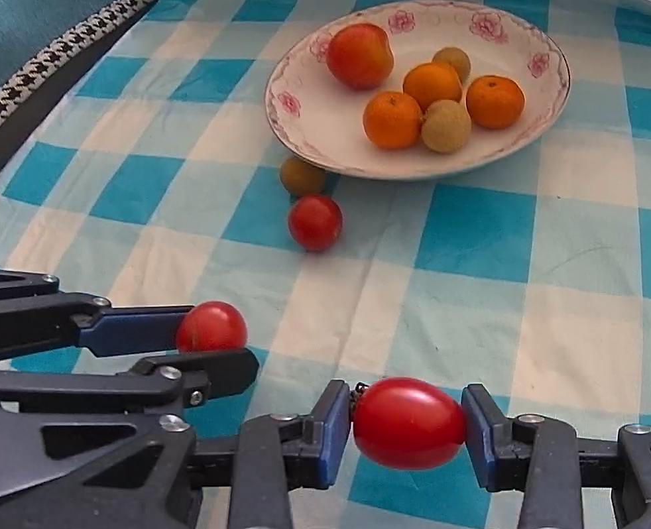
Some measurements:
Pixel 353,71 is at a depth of 29 centimetres.
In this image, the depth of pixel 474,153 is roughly 26 centimetres.
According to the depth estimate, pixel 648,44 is 29 centimetres from the camera.
